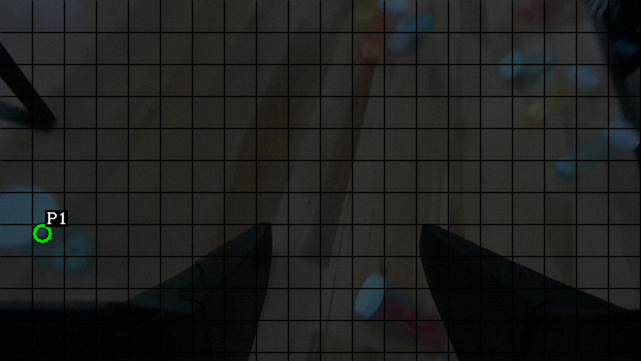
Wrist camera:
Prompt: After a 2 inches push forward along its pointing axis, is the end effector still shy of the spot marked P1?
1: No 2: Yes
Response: 1

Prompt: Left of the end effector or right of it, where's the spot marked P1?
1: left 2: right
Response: 1

